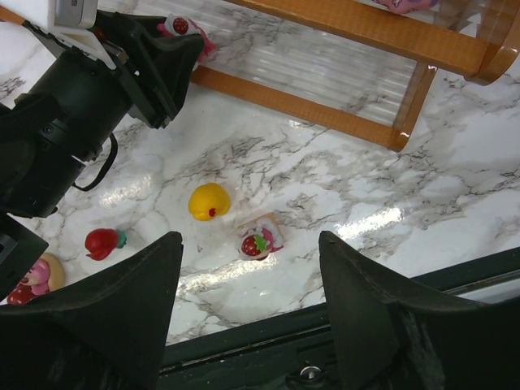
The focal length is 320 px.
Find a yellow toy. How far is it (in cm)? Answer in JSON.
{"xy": [210, 201], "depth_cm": 33.2}
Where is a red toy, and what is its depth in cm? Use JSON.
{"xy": [101, 241], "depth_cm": 35.8}
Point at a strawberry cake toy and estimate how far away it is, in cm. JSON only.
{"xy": [261, 236], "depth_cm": 32.4}
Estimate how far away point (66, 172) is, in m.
0.22
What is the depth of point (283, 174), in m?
0.37
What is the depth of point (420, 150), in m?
0.35
